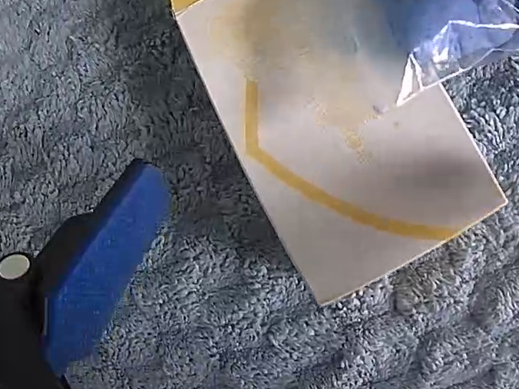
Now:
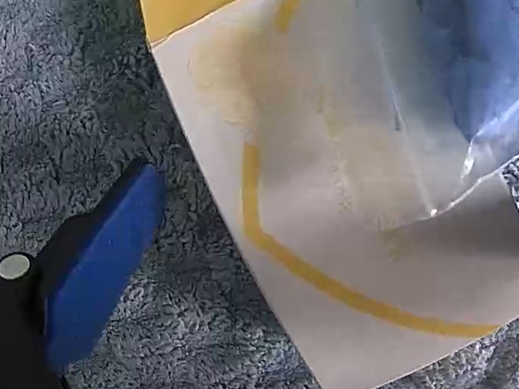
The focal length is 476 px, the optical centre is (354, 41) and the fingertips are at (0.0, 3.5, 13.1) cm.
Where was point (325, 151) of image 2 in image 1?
[306, 80]
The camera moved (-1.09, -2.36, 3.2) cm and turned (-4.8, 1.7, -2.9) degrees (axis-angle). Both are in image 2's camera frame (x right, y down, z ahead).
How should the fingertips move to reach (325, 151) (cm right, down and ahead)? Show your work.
Match in image 1: (306, 80)
Lens distortion: small
Without the rotation = (306, 80) rotated by (4.8, -1.7, 2.9) degrees = (291, 37)
Parallax in y = 37 − 151 = -114 px
Pixels from centre = 37 − 41 = -4 px
Depth = (focal length × move down − pixels from centre × move ahead) ÷ parallax = (476 × (-2.36) − (-4) × 3.2) ÷ (-114) = (-1123.36 − (-12.8)) ÷ (-114) = -1110.56 ÷ (-114) = 9.7 cm
Right of the camera = (x − centre x) × depth ÷ focal length = (325 − 354) × 9.7 ÷ 476 = -0.6 cm
Down from the camera = (y − centre y) × depth ÷ focal length = (151 − 41) × 9.7 ÷ 476 = 2.2 cm
Offset = (right, down, depth) − fingertips = (-0.6, 2.2, 9.7) − (0.0, 3.5, 13.1) = (-0.6, -1.3, -3.4) cm
Is that point where the fingertips would close? no
